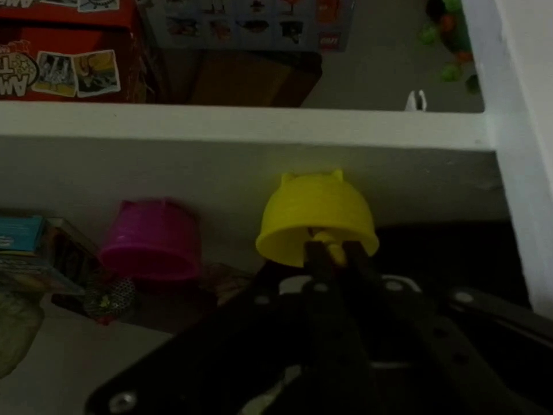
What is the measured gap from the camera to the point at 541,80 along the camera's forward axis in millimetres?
171

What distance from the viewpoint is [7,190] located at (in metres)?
0.239

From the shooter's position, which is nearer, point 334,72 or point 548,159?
point 548,159

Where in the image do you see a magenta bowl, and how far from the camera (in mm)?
(151, 237), 222 mm

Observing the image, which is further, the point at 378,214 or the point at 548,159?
the point at 378,214

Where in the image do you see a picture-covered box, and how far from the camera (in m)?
(246,26), 0.400 m

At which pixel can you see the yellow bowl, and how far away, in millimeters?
(314, 202), 192 millimeters

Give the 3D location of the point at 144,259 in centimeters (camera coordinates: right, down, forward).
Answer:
(-7.6, 3.0, 24.1)

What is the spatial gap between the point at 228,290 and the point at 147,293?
6.6cm

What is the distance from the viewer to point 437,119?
203mm

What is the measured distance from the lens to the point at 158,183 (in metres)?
0.228

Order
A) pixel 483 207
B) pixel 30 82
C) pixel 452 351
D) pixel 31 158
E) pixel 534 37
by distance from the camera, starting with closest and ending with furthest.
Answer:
pixel 452 351, pixel 534 37, pixel 31 158, pixel 483 207, pixel 30 82

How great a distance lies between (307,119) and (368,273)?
89mm

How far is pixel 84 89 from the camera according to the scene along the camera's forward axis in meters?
0.383

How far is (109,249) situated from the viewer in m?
0.223

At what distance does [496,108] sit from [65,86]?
0.354m

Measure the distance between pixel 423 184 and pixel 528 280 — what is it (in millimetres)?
72

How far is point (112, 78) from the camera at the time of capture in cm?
38.5

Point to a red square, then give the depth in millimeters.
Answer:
(327, 41), 415 millimeters

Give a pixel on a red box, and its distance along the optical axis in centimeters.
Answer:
(10,68), 38.1 centimeters

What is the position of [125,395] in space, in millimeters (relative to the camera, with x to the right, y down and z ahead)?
(-30, 38, 84)

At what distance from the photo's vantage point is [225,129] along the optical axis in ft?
0.648
